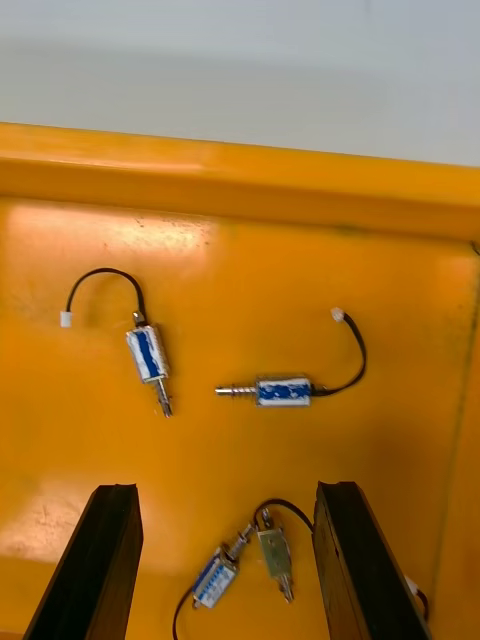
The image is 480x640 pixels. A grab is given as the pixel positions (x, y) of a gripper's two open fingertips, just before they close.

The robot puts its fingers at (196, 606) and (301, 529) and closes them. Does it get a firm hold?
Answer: Yes

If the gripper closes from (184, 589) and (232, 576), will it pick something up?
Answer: No

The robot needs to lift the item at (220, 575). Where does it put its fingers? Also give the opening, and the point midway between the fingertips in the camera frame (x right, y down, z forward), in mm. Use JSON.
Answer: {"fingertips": [[192, 607], [300, 521]], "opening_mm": 83, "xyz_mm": [9, 151, 230]}

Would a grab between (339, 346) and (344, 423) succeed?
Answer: No

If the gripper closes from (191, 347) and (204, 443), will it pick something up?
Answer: No

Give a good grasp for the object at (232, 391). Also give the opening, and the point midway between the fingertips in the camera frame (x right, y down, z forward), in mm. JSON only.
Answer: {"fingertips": [[274, 355], [275, 419]], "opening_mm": 37, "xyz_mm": [25, 44, 225]}

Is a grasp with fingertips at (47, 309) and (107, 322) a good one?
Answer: Yes

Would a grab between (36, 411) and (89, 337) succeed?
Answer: No

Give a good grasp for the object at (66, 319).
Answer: [[55, 294], [102, 301]]

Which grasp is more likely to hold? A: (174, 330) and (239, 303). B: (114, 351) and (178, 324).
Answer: B

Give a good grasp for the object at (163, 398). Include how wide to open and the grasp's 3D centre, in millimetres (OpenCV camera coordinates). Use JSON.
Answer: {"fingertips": [[114, 350], [177, 322]], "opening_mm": 40, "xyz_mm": [-48, 15, 225]}

